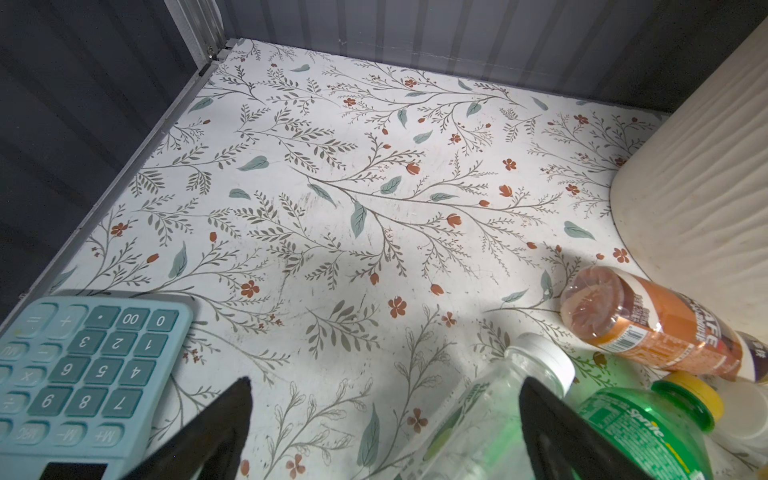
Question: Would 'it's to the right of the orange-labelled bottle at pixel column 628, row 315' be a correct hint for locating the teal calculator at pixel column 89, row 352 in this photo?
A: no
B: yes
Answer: A

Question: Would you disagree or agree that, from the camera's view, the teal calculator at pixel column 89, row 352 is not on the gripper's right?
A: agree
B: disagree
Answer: A

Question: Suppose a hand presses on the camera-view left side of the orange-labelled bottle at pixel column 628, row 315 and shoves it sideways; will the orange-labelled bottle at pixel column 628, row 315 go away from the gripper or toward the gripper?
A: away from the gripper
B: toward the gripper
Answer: A

